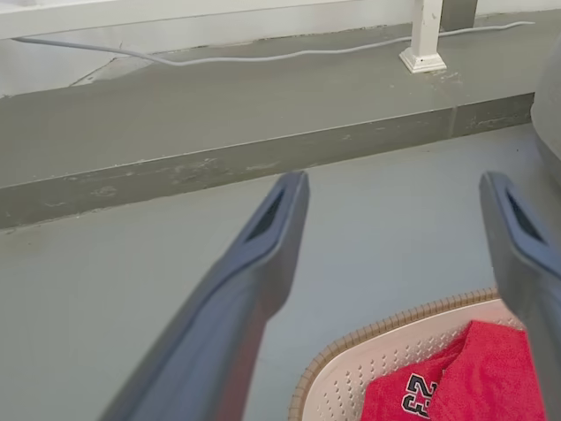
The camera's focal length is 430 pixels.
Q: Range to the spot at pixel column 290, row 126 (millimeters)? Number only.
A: 692
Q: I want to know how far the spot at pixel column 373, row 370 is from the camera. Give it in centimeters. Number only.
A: 41.8
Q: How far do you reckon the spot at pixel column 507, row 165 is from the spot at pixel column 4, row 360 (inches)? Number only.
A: 29.3
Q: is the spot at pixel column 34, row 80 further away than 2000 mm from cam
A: nope
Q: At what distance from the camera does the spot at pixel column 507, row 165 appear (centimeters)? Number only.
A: 67.3
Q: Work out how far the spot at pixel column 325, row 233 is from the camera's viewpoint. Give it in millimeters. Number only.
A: 638
